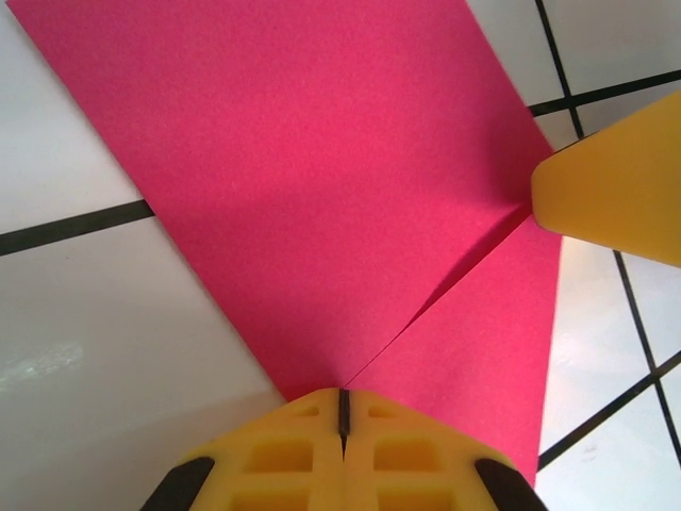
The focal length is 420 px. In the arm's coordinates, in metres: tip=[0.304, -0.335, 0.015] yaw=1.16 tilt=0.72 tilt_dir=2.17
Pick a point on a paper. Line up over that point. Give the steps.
Paper: pixel (334, 154)
Where the gripper would land: (333, 405)
Error right in the image ≈ 0.000 m
Error up in the image ≈ 0.061 m
Image right, in the arm's axes = (cos(yaw), sin(yaw)) = (cos(1.16), sin(1.16)) = (0.399, 0.917)
Image up, in the arm's axes = (-sin(yaw), cos(yaw)) = (-0.917, 0.399)
Move = error right × image right + error up × image up = 0.000 × (0.399, 0.917) + 0.061 × (-0.917, 0.399) = (-0.056, 0.024) m
New position = tip + move = (0.304, -0.335) + (-0.056, 0.024) = (0.248, -0.311) m
Distance to move = √((-0.056)² + 0.024²) = 0.061 m
Lined up before moving (within 0.02 m)? 0.061 ≥ 0.02, so no
